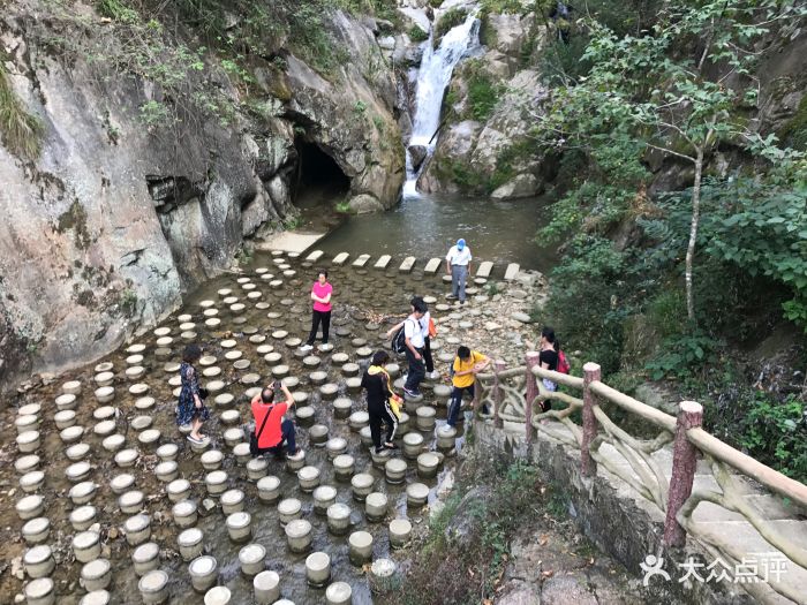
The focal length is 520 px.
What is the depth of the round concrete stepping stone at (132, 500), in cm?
668.0
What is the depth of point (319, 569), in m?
5.770
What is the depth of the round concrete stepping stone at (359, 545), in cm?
601.2
